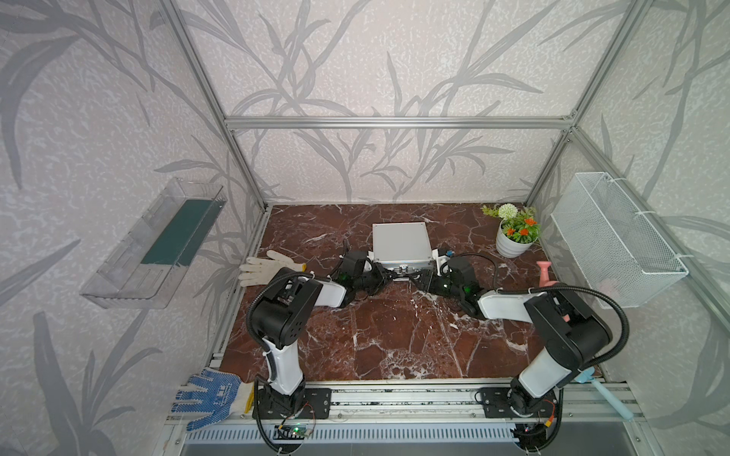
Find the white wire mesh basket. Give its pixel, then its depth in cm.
(633, 269), 61.9 cm
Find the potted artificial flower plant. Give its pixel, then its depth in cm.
(518, 230), 94.6 cm
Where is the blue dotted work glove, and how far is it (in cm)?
(216, 394), 76.5 cm
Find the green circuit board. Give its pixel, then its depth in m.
(300, 430), 0.712 m
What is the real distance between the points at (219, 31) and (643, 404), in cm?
152.2
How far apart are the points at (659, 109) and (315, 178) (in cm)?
108.6
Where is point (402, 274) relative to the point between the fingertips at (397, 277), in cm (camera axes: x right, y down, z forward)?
2.0, -0.4, 3.2
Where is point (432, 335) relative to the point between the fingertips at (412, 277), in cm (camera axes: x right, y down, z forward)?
5.7, 17.0, -4.9
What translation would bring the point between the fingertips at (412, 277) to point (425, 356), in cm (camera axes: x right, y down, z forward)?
3.0, 21.8, -8.8
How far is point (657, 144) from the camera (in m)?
0.697
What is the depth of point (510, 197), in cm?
125.8
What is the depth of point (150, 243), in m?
0.687
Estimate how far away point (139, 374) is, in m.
0.657
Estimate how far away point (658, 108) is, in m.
0.695
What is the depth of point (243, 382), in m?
0.781
